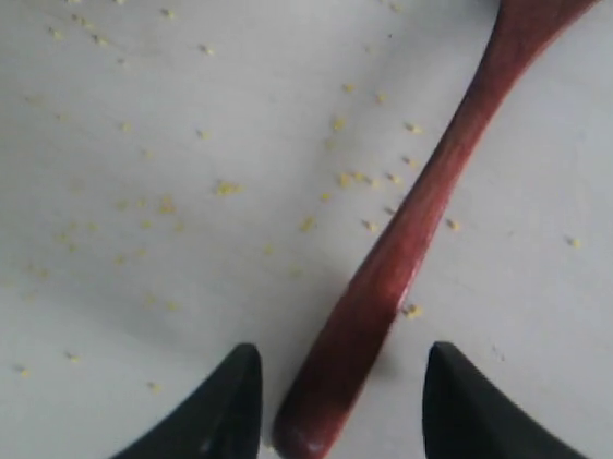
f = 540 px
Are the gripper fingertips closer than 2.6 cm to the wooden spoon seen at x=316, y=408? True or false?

True.

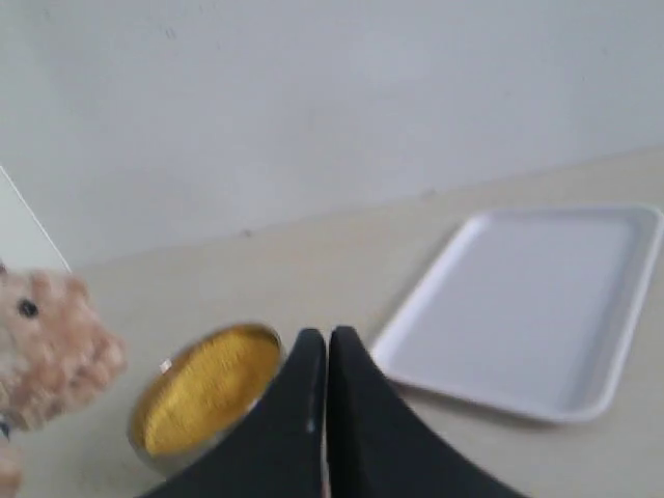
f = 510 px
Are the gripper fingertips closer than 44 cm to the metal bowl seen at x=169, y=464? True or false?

True.

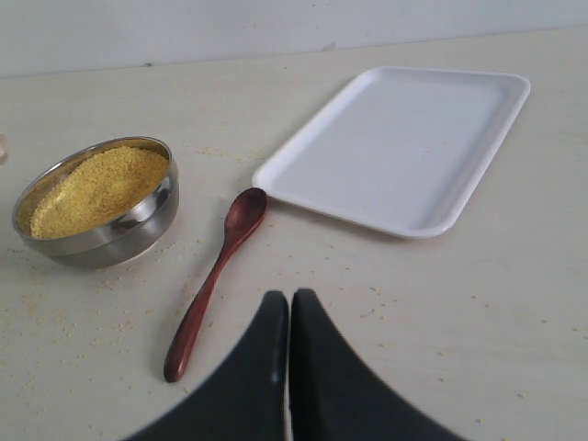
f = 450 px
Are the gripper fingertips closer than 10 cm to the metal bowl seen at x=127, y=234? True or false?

False.

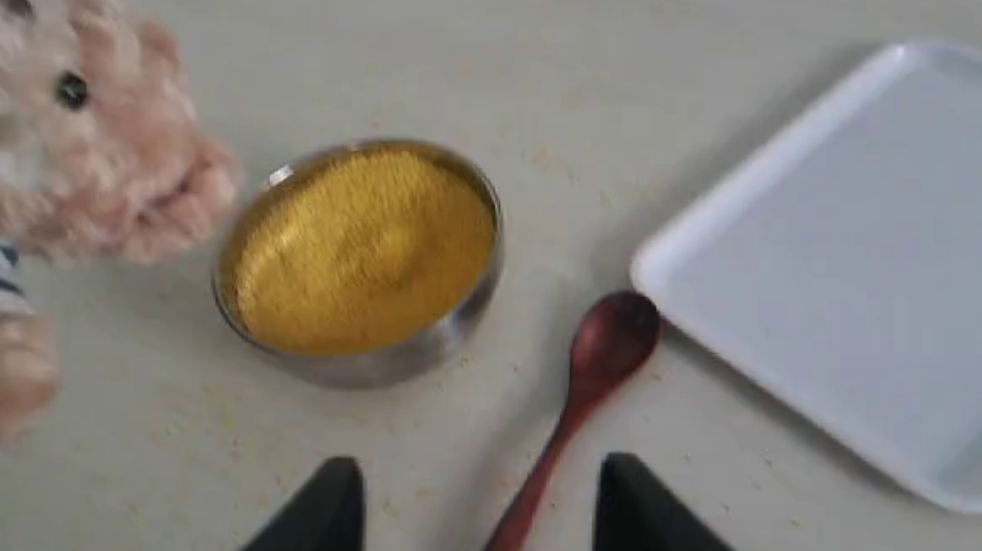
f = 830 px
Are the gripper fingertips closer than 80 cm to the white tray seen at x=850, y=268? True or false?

True.

